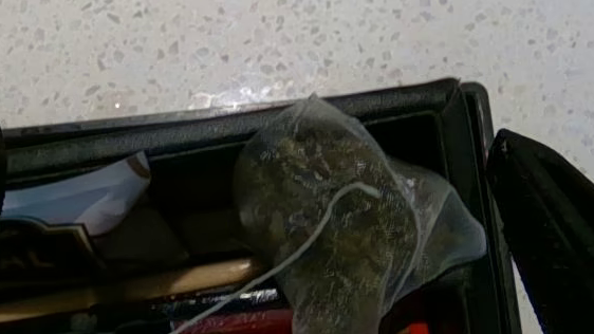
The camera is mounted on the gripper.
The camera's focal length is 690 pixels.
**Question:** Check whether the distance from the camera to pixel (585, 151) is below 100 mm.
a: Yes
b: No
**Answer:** b

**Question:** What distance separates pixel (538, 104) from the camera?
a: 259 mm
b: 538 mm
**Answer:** a

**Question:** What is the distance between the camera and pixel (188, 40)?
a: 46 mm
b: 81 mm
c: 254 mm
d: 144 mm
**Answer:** c

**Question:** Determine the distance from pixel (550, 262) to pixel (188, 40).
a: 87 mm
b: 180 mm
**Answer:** b

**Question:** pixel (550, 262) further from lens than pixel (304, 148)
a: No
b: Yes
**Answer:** a

